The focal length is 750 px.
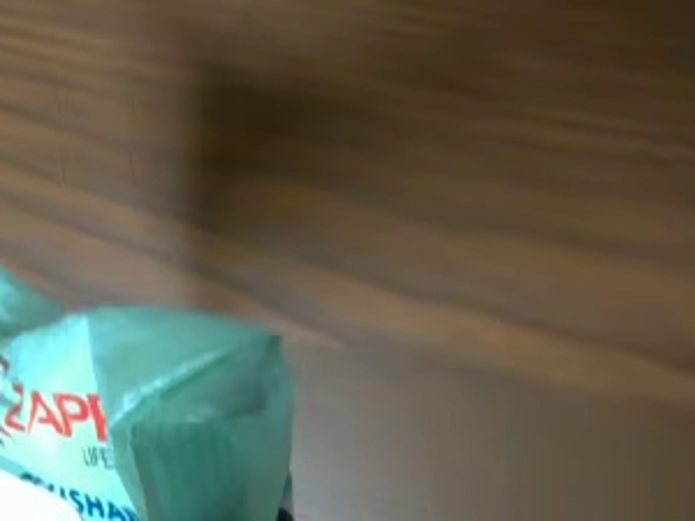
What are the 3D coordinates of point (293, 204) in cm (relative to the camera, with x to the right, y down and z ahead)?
(-1.9, -1.8, 25.4)

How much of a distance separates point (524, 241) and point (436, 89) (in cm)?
5.6

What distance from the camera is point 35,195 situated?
252 millimetres

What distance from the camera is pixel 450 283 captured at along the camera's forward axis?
0.256 metres

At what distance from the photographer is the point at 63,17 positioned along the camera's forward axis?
0.824ft

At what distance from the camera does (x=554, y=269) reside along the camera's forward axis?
257mm

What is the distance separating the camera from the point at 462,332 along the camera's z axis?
0.256m

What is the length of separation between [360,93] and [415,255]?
0.184 feet

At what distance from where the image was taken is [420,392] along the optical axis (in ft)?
0.840

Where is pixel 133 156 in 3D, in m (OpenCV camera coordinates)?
(-0.073, -0.036, 0.252)

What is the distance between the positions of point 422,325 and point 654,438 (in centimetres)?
8.0

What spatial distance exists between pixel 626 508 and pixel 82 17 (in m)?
0.243

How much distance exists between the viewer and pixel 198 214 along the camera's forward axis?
0.253 metres

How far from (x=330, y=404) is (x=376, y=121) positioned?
95 mm

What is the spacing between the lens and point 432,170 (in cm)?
25.5

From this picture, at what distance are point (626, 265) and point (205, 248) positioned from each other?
13.4 centimetres

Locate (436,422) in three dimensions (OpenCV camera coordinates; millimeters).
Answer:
(28, 54, 256)

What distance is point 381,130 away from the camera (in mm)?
255
